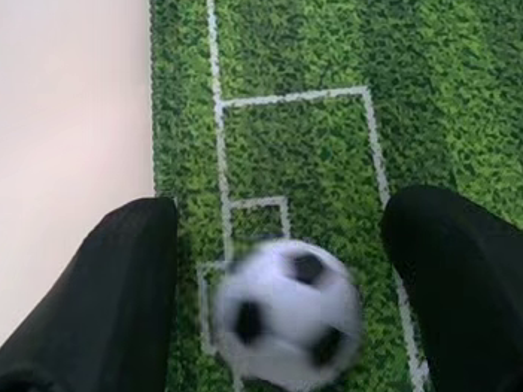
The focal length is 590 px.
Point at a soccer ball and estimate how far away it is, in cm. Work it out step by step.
Pixel: (288, 310)
Edges: (216, 293), (359, 335)
Span in the image = sqrt((359 - 216)^2 + (335 - 293)^2) = 149 px
Real span ≈ 2.3 cm
Depth = focal length * real span / span in the image = 590 * 2.3 / 149 = 9.1 cm
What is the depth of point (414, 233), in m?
0.083
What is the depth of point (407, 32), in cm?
11.9
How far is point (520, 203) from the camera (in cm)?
10.5
